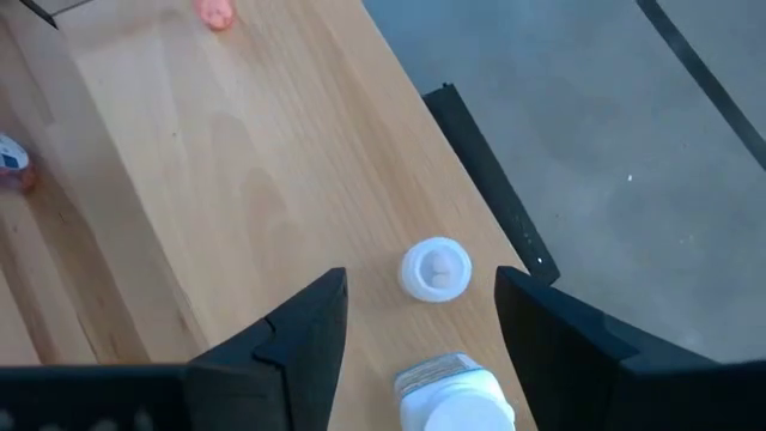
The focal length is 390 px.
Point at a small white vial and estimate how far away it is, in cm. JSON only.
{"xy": [435, 269], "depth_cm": 18.9}
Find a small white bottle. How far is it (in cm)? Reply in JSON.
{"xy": [448, 390], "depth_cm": 16.2}
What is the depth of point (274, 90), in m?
0.262
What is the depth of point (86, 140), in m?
0.398
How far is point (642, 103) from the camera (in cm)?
139.0
